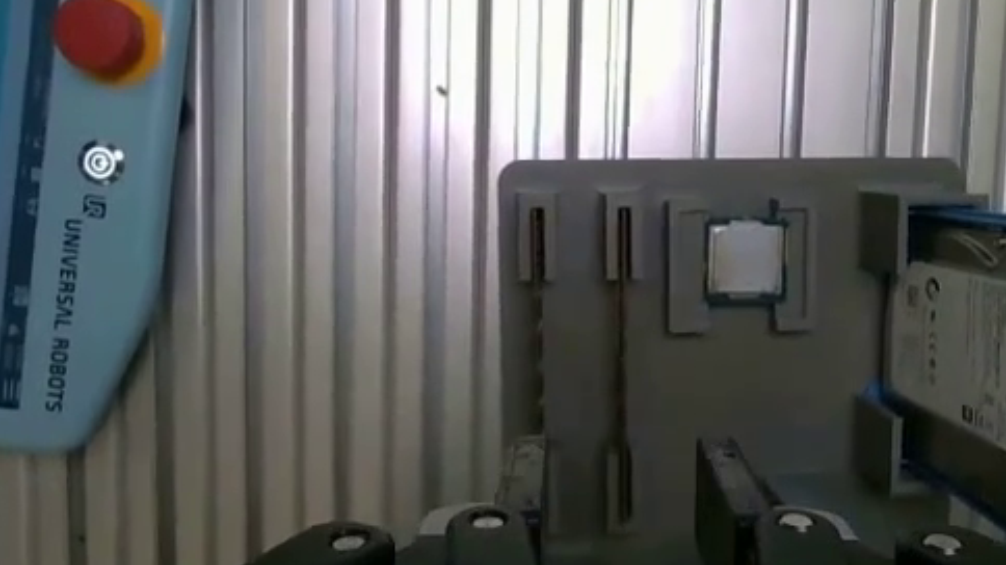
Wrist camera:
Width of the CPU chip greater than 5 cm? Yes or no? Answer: no
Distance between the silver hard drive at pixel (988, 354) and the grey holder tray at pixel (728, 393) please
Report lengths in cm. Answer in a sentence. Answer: Measured in 3D, the distance from the silver hard drive to the grey holder tray is 11.3 cm.
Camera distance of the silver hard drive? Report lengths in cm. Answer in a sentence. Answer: Measured from the camera, the silver hard drive is 28.7 cm away.
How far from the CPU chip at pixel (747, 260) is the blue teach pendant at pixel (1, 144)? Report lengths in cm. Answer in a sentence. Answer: distance from the blue teach pendant to the CPU chip is roughly 30.6 cm
